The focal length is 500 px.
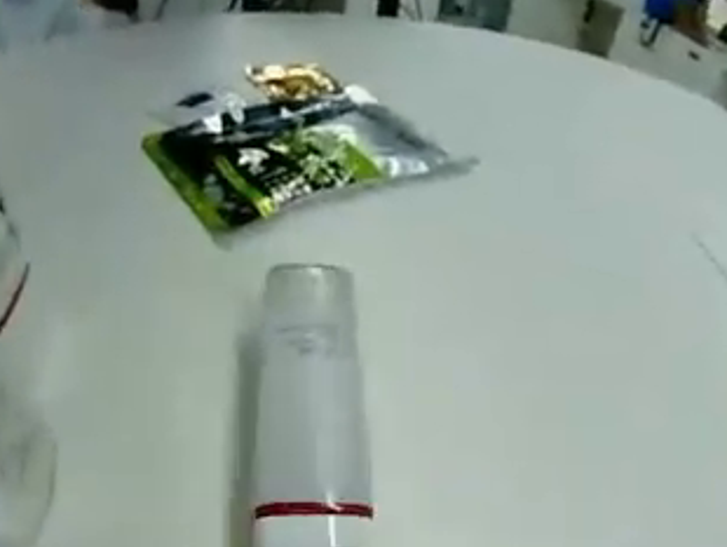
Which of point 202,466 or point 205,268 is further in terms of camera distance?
point 205,268

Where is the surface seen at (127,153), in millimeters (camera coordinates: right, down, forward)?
(-131, -73, 256)

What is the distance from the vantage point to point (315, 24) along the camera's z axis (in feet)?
1.652

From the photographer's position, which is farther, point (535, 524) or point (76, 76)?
point (76, 76)

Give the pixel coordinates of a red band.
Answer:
(315, 510)

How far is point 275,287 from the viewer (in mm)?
146

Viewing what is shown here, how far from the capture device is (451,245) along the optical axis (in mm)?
227

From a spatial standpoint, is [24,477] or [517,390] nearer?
[24,477]

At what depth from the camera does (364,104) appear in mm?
325

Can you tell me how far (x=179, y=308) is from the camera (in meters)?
0.176

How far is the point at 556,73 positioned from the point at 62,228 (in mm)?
527

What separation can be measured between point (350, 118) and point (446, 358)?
0.600ft

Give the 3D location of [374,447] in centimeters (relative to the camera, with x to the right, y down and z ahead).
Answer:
(0.4, 5.3, 14.6)

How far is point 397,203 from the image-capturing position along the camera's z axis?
246 mm

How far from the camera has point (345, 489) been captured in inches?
4.25

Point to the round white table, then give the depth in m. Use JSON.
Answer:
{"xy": [617, 470], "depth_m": 0.152}

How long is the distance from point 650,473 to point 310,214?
0.595ft

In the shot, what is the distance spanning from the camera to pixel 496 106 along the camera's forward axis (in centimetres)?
37.9

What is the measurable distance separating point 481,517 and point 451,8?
443.4cm
